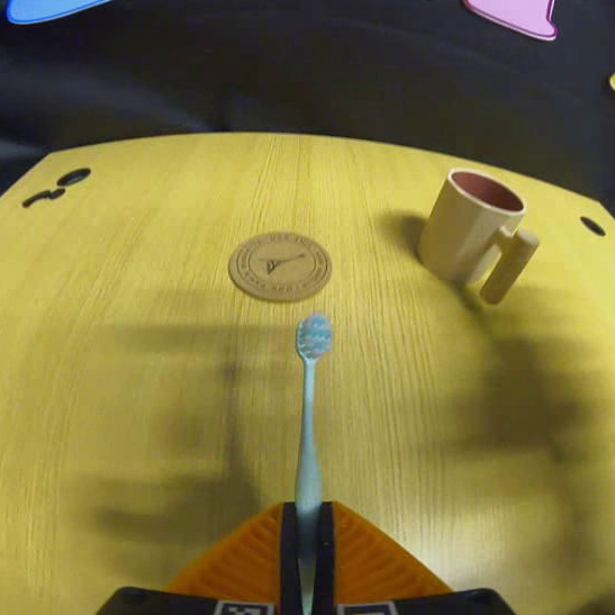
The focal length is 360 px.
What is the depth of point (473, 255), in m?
0.282
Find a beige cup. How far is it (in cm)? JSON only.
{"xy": [475, 237], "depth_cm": 26.5}
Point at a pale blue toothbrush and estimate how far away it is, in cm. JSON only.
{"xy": [309, 504], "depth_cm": 12.9}
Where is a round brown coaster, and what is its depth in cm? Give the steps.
Position in the image: (280, 268)
Opposite edges: (229, 266), (329, 266)
Size in the image = 329 − 229 = 100 px
Real size ≈ 9.0 cm
Depth = focal length × real size / size in the image = 360 × 9.0 / 100 = 32.4 cm
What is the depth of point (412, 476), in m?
0.216
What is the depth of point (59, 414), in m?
0.212
